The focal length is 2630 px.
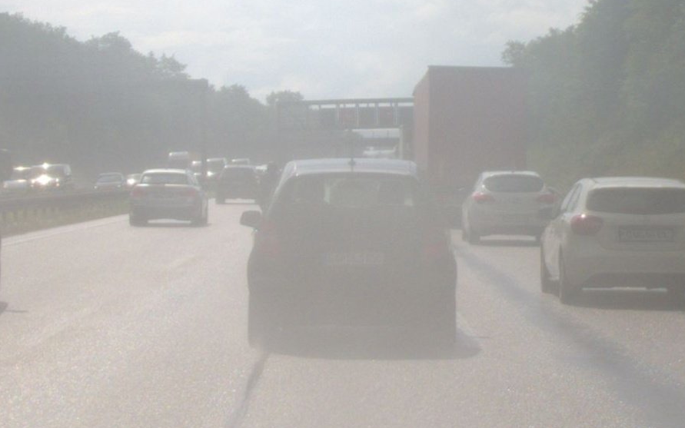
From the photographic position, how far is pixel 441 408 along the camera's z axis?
1613cm

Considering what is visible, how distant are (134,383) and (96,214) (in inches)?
2098

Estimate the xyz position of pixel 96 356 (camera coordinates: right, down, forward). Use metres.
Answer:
(-1.88, 1.08, 20.21)

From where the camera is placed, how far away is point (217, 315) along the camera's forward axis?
85.1 ft

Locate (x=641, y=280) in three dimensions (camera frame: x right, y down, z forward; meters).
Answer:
(3.24, 0.71, 28.47)

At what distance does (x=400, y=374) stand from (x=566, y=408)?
284cm

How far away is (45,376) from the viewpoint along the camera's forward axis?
18.5 meters

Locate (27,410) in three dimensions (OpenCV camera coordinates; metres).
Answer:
(-1.89, 1.18, 15.86)

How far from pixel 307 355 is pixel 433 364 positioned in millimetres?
1175

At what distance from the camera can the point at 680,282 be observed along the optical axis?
93.6 feet

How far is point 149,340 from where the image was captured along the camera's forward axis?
22243 mm

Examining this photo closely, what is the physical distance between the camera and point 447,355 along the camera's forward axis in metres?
20.6

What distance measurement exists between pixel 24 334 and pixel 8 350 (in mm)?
2130

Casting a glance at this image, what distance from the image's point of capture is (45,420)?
50.6 ft

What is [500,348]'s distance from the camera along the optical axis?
21.5 m

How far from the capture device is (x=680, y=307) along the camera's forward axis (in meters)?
27.9

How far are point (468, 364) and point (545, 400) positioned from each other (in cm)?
283
